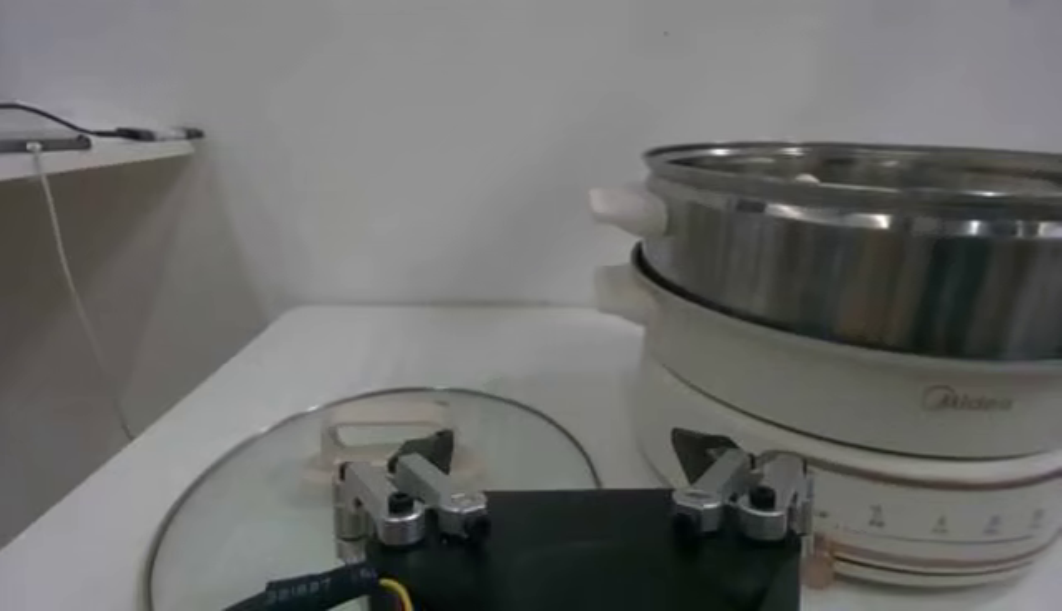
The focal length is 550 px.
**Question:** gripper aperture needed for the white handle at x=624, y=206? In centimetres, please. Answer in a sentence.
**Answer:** In reality, the white handle at x=624, y=206 is 4.6 centimetres wide.

